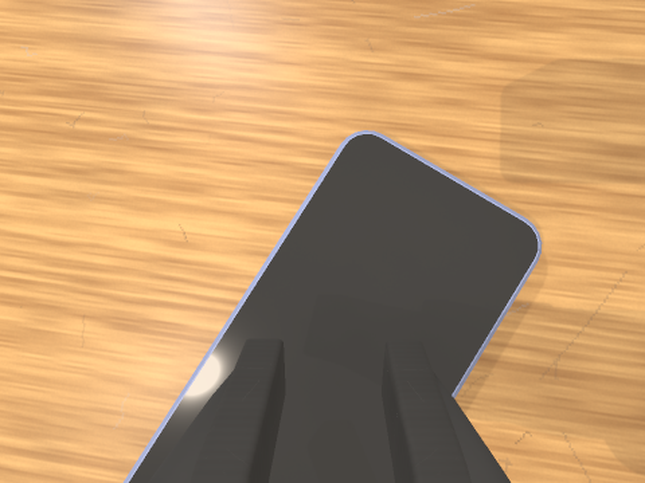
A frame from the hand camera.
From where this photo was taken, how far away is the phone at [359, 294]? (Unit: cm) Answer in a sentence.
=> In camera coordinates, the phone at [359, 294] has a depth of 11.0 cm.
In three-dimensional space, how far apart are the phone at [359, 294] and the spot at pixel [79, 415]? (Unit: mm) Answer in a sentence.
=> The spot at pixel [79, 415] lies at a distance from the phone at [359, 294] of about 109 mm.
